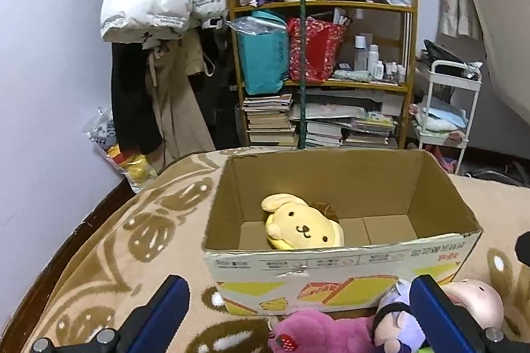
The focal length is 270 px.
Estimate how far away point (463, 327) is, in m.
0.07
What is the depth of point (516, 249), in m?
0.12
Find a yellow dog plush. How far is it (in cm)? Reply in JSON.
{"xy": [304, 229], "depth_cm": 29.7}
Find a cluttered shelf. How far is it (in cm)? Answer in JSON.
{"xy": [326, 69], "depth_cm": 94.5}
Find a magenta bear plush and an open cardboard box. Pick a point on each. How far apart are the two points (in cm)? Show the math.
Magenta bear plush: pixel (326, 343), depth ≈ 21.3 cm
Open cardboard box: pixel (260, 266), depth ≈ 20.5 cm
Offset in the image plane ≈ 9.1 cm
Depth offset = 21.3 - 20.5 = 0.8 cm
Total distance = √(offset in the image plane² + depth offset²) = √(9.1² + 0.8²) = 9.1 cm
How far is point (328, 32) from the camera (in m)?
0.84
